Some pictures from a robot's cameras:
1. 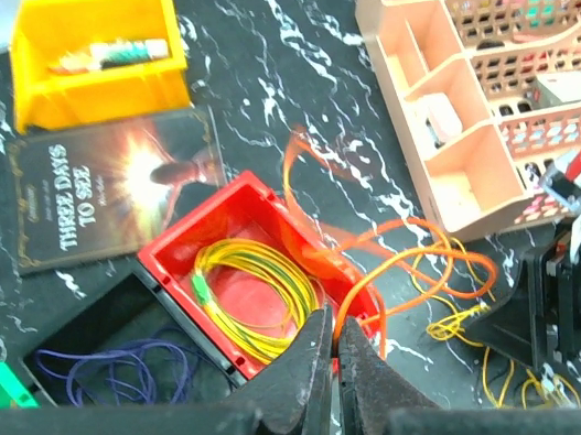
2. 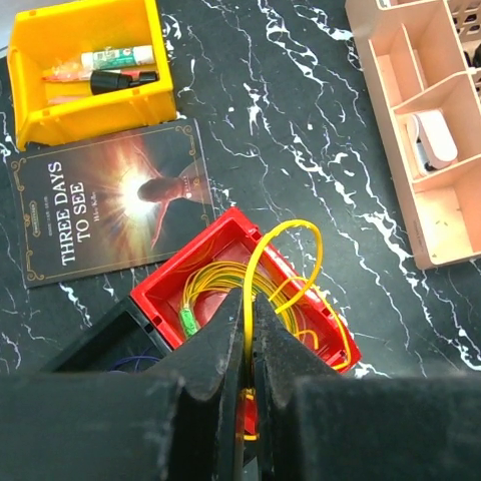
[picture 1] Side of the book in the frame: left.
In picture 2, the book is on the left.
